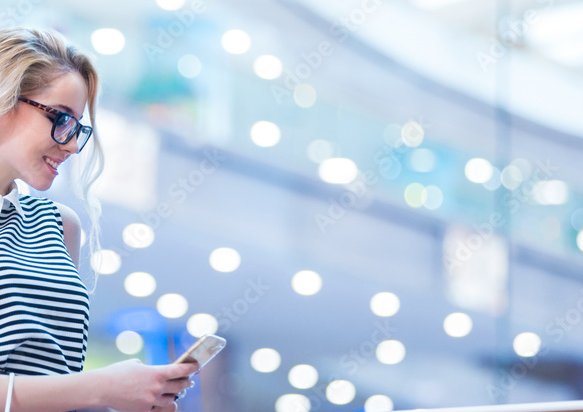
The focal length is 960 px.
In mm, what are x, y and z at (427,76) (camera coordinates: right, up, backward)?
(1612, 1542, -11569)

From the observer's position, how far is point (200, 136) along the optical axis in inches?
391

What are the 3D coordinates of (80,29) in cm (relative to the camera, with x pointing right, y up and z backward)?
(-198, 166, -905)

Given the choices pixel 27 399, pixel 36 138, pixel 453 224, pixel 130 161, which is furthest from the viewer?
pixel 453 224

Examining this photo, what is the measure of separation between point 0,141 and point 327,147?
1005 centimetres

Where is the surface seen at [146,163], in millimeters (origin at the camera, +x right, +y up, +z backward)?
(-1454, 427, -9655)

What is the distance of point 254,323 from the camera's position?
12.2m

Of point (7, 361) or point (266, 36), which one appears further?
point (266, 36)

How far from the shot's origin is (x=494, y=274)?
11675 mm

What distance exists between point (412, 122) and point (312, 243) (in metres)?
1.86

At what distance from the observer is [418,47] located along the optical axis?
38.8ft

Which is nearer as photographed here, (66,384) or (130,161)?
(66,384)

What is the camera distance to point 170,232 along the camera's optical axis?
10295 millimetres

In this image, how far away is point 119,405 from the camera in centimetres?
108

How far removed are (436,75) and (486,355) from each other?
3.51 meters

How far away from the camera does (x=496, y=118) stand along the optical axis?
11453 mm

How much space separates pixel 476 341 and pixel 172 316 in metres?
3.71

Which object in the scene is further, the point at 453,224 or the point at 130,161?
the point at 453,224

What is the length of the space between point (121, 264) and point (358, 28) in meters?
3.81

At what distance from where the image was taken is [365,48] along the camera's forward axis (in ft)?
36.6

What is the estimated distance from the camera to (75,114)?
1290 millimetres

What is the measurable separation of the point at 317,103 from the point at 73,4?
3361 millimetres

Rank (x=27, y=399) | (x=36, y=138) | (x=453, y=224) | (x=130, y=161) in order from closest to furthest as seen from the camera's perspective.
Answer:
1. (x=27, y=399)
2. (x=36, y=138)
3. (x=130, y=161)
4. (x=453, y=224)
